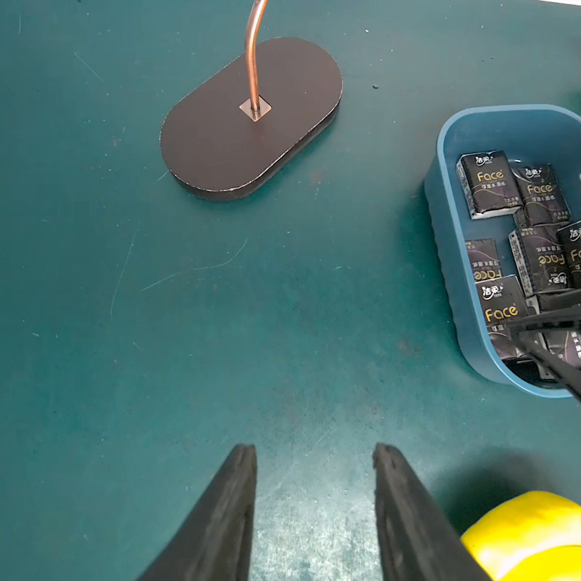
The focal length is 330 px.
> What's the hand-relative offset to the blue-grey storage box located at (542, 134)?
a. left 22cm / up 7cm / forward 27cm
b. right 22cm / down 7cm / forward 27cm
c. right 22cm / up 7cm / forward 27cm
d. left 22cm / down 7cm / forward 27cm
c. right 22cm / up 7cm / forward 27cm
